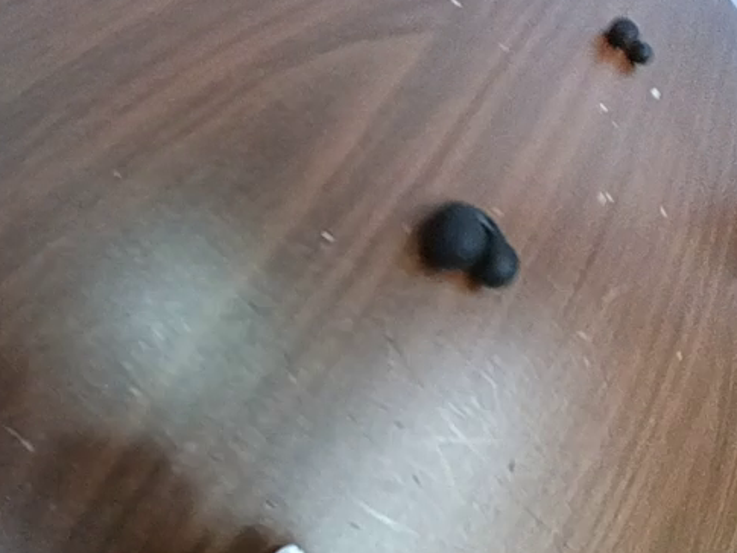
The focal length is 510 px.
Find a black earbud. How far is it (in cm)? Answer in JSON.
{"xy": [459, 237], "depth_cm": 12.0}
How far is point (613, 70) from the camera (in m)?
0.183
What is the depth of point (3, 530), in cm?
8.9
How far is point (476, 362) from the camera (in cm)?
13.0
